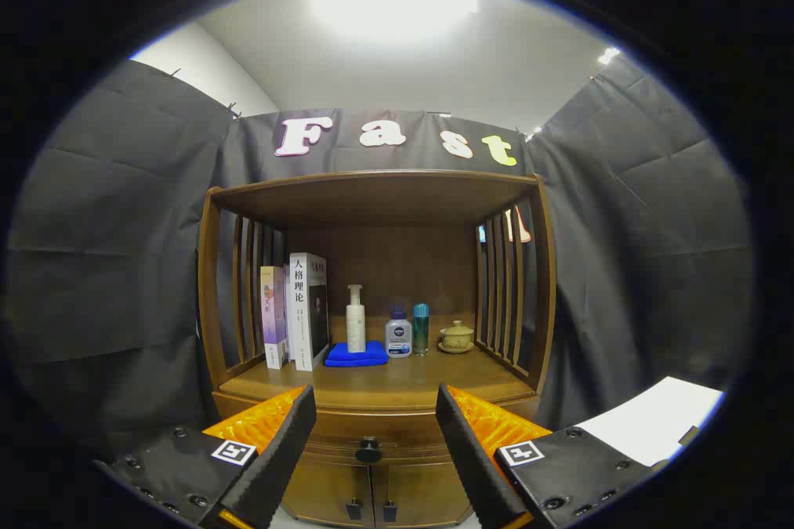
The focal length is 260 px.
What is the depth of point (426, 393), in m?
0.373
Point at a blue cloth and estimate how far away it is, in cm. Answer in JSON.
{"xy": [342, 358], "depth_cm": 50.8}
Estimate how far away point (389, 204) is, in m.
0.470
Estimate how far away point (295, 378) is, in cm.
42.7
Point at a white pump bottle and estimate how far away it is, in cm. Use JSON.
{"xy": [353, 309], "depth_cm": 57.1}
